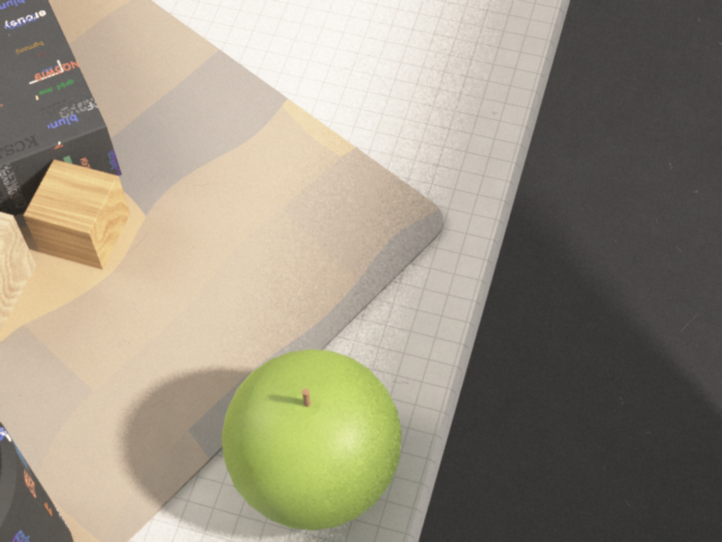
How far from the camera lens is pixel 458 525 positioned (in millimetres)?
1178

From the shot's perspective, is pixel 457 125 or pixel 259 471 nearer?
pixel 259 471

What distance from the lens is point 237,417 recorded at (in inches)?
17.93

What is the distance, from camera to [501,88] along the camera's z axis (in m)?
0.59

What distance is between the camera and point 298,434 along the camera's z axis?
0.44 m

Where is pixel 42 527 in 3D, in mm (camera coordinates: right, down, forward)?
(-106, 85, 427)

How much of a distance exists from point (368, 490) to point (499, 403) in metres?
0.80

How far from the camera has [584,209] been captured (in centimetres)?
135.2

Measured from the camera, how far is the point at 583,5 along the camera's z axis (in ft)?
4.91

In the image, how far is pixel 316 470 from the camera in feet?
1.45

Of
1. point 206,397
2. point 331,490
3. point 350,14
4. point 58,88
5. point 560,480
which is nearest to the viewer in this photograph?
point 331,490

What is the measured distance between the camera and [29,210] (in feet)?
1.73

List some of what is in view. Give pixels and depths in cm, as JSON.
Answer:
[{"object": "cube", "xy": [78, 213], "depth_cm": 52.5}]

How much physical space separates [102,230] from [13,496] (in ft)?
0.54

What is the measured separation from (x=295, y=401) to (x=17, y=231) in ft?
0.50

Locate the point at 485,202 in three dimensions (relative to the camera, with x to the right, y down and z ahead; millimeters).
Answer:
(54, -30, 561)

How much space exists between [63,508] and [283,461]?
0.340 ft

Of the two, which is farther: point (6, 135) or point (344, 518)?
point (6, 135)
